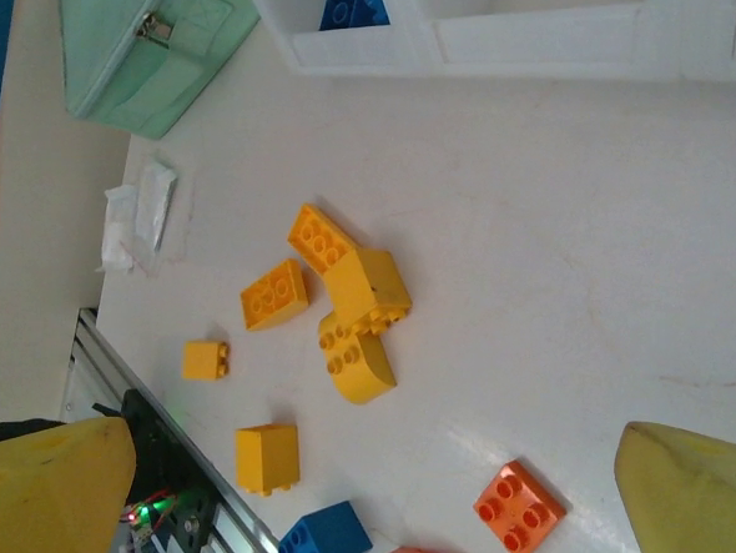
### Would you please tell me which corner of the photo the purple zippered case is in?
The case is green, top left.

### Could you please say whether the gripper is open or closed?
The gripper is open.

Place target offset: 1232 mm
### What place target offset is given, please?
1232 mm

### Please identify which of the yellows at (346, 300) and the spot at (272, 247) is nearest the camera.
the yellows at (346, 300)

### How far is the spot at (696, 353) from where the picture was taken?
approx. 19.1 cm

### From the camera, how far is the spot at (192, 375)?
approx. 41.1 cm

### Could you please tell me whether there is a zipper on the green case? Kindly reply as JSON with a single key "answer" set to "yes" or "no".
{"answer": "yes"}

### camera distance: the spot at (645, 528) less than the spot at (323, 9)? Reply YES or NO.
YES

